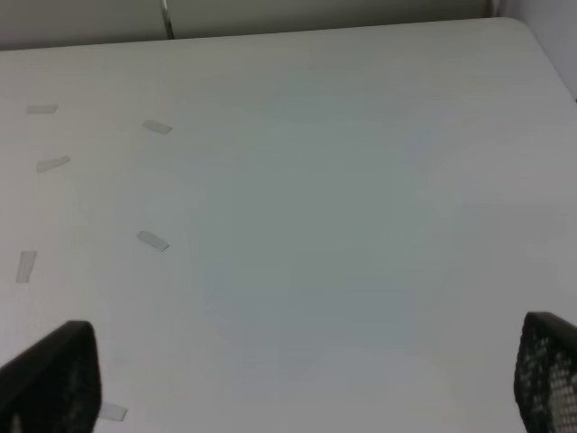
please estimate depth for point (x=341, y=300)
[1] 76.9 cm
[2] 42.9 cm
2
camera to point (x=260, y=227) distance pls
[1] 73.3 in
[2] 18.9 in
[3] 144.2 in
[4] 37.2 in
2
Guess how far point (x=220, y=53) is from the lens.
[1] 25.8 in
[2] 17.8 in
1
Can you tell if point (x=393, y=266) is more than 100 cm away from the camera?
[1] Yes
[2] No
2
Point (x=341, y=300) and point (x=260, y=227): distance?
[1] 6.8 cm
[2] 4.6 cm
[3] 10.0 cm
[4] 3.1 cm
3
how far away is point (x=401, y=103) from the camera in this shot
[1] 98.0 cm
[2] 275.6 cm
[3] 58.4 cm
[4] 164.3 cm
3
